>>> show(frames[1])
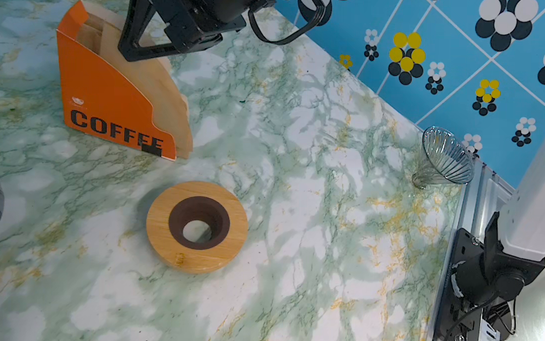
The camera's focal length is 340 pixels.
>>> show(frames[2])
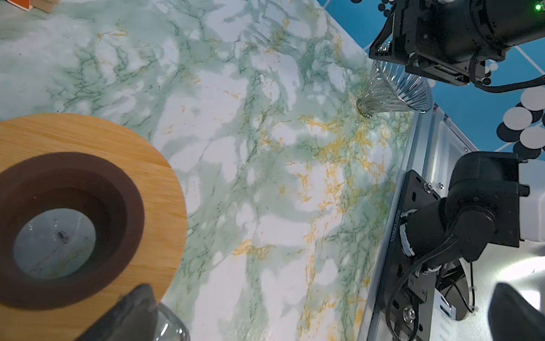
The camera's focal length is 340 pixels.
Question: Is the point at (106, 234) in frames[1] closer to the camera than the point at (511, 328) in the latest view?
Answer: no

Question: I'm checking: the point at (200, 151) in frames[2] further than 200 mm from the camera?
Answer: yes

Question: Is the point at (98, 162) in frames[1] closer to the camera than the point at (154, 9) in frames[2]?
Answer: no

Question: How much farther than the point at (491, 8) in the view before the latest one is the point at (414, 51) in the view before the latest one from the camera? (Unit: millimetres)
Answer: 118

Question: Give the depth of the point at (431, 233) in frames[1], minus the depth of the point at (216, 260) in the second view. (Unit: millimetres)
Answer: 216

